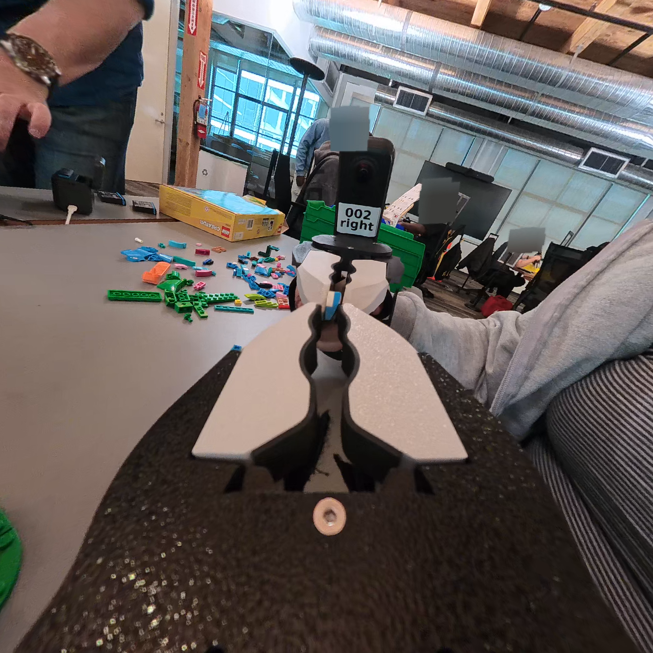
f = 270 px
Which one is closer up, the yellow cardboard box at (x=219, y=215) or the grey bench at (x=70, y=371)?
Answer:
The grey bench.
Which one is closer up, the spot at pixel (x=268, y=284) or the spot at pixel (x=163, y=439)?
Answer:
The spot at pixel (x=163, y=439).
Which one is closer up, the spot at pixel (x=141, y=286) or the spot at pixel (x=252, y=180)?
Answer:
The spot at pixel (x=141, y=286).
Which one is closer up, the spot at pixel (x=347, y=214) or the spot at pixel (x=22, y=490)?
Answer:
The spot at pixel (x=22, y=490).
